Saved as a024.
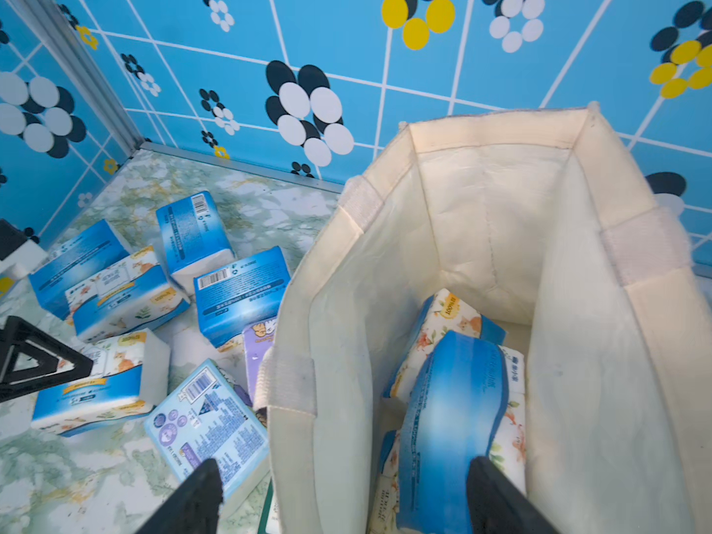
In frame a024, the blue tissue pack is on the left.
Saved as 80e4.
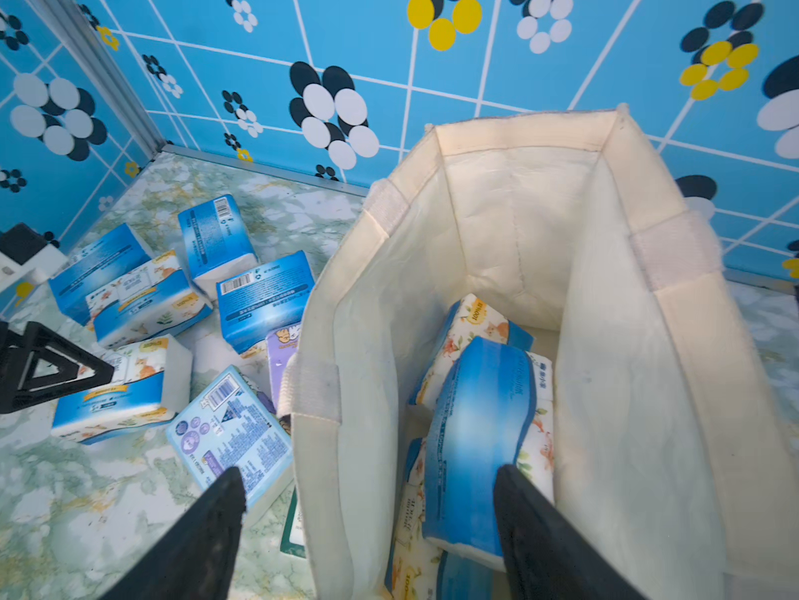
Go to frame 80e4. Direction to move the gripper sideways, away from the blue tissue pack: right.
